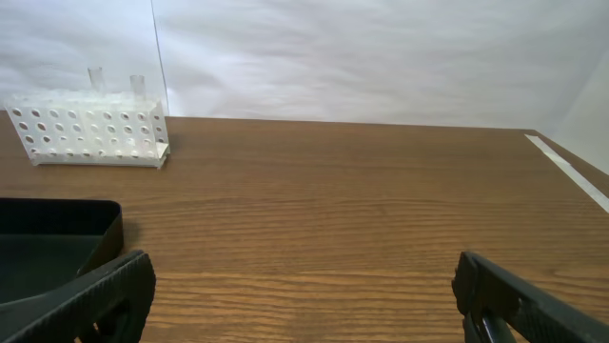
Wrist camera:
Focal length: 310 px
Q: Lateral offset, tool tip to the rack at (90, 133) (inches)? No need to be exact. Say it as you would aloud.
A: Left: twelve inches
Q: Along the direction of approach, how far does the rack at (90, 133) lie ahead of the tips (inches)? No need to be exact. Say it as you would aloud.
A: Twelve inches
